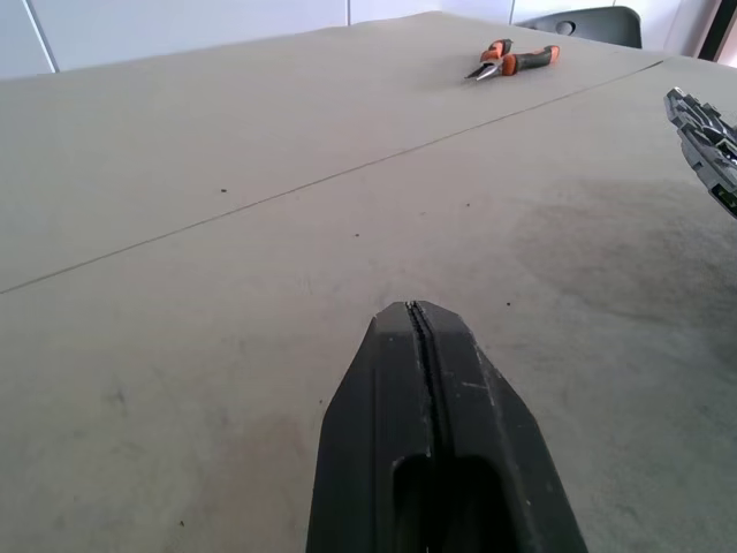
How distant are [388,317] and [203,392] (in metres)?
0.101

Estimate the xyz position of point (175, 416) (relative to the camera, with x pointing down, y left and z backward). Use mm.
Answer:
(47, 63, -149)

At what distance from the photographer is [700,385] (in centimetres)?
15.7

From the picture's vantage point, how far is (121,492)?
5.11 inches

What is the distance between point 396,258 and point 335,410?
0.152 meters

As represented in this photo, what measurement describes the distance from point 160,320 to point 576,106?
0.367m

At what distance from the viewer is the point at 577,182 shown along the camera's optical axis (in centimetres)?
27.4

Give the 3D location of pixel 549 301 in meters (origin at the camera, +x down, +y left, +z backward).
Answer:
(0.011, -0.078, -0.192)

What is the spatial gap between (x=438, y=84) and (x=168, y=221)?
298mm

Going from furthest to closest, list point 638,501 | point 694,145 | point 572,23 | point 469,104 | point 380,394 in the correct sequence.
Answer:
point 572,23 → point 469,104 → point 694,145 → point 638,501 → point 380,394

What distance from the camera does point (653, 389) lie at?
15.6 cm

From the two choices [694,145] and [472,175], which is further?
[472,175]

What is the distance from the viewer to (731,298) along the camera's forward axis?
19.2cm

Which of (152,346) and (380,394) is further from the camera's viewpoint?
(152,346)

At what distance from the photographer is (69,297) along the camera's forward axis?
0.196 m

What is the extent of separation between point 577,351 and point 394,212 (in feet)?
0.393

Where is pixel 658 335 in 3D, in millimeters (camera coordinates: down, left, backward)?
(24, -115, -176)

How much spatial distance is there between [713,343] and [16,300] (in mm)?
289

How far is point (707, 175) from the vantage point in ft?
0.535

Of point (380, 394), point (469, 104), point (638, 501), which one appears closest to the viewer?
point (380, 394)

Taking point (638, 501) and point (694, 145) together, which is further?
point (694, 145)

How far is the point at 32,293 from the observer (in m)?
0.199

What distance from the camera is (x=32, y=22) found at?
0.440 m
